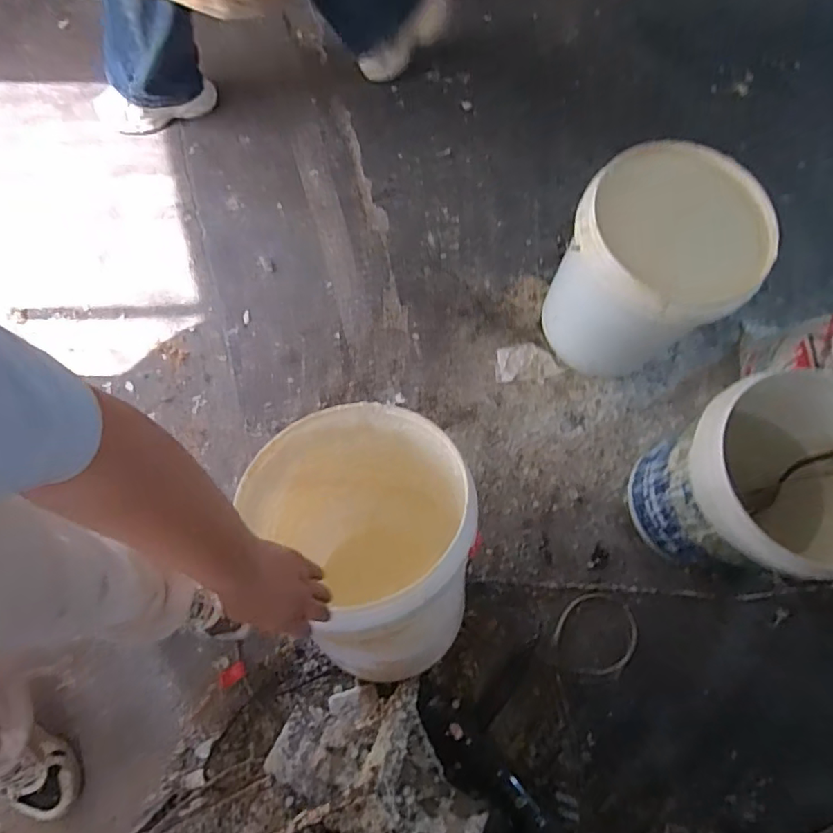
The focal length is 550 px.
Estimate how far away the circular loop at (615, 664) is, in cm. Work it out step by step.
Edge pixels: (550, 639), (638, 638)
Physical span ≈ 16.3 cm
Span in pixels = √((638 − 550)² + (639 − 638)²) = 88 px
Depth = focal length × physical span ÷ span in pixels = 550 × 16.3 ÷ 88 = 101.9 cm
